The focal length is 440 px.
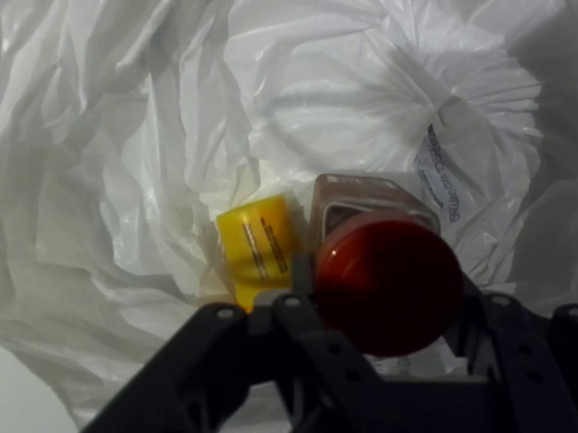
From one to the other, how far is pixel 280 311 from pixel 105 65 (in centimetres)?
16.6

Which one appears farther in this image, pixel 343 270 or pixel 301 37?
pixel 301 37

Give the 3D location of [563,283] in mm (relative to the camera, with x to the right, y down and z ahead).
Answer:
(146, 36, 235)

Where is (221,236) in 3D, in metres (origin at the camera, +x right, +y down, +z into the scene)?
(-0.033, 0.010, 0.218)

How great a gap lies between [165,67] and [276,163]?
74mm

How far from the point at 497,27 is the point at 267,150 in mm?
130

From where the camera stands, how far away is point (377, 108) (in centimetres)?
23.1

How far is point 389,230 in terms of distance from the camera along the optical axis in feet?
0.430

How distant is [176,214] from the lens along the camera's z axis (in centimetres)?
23.8

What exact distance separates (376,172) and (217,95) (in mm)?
93

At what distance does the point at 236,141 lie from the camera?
0.236m

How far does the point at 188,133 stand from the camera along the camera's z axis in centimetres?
23.3

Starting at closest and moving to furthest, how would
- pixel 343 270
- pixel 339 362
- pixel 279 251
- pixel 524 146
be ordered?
pixel 339 362 → pixel 343 270 → pixel 279 251 → pixel 524 146

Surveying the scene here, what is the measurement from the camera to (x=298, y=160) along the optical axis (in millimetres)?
238

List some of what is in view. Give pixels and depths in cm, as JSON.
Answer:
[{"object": "red lid", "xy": [388, 282], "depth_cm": 13.2}]

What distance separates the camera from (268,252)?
0.209 meters

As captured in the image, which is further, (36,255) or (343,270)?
(36,255)

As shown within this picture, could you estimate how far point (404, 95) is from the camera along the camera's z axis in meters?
0.229
